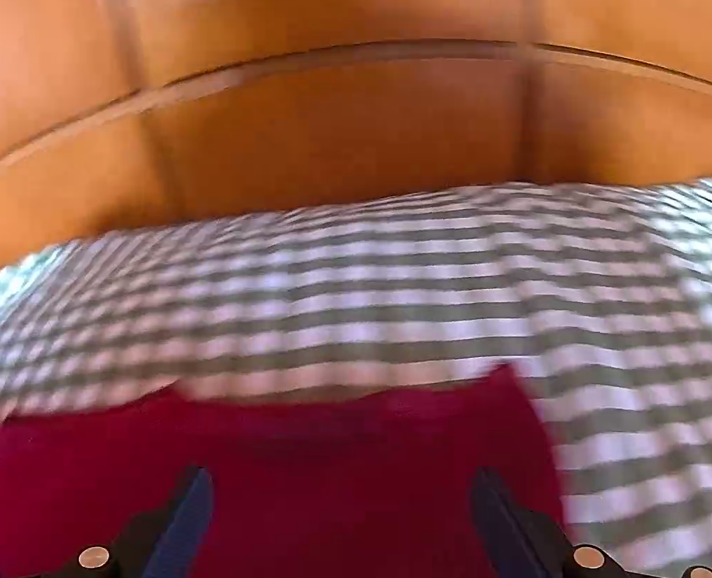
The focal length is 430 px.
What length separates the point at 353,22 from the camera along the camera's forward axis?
1.116 ft

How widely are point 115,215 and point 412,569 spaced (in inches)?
18.88

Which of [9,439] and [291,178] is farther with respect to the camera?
[291,178]

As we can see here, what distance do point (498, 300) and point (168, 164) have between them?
35.6 cm

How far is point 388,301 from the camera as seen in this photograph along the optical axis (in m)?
0.25

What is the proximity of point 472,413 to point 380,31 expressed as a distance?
0.33 m

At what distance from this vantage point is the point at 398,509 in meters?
0.15

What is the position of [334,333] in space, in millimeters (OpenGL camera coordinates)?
(-12, -24, -236)

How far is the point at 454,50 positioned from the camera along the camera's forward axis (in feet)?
1.15

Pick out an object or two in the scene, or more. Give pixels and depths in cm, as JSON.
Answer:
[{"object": "red cloth", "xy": [313, 525], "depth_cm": 15.0}]

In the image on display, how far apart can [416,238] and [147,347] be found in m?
0.20

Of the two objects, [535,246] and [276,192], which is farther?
[276,192]

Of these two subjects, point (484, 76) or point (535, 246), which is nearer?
point (535, 246)

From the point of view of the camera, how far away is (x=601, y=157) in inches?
15.72

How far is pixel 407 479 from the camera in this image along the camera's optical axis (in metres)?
0.16

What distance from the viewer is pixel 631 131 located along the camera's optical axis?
0.38 metres

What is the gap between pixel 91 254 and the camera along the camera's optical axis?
399mm

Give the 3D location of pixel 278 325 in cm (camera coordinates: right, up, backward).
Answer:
(-4.4, -2.1, -24.7)
